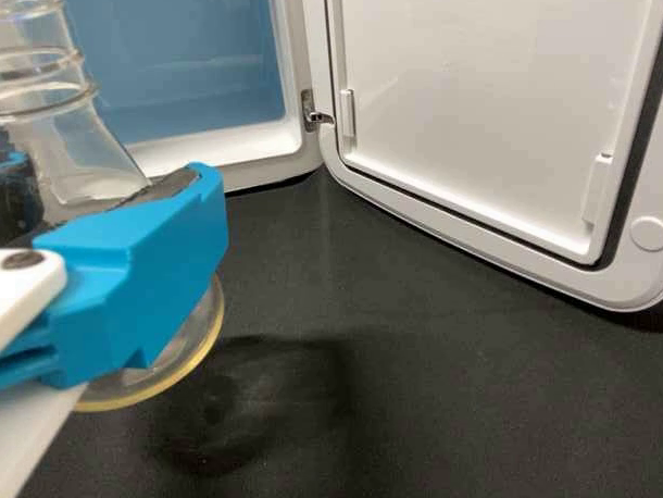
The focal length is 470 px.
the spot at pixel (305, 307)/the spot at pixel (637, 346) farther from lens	The spot at pixel (305, 307).
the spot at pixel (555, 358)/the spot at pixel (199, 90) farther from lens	The spot at pixel (199, 90).
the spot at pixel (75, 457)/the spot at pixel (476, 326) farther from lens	The spot at pixel (476, 326).
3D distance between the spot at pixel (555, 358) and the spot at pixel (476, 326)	4.0 centimeters.
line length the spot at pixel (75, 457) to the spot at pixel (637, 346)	27.0 centimeters.
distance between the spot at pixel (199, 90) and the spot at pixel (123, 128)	8.9 centimeters.
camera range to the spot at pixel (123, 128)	49.4 centimeters.
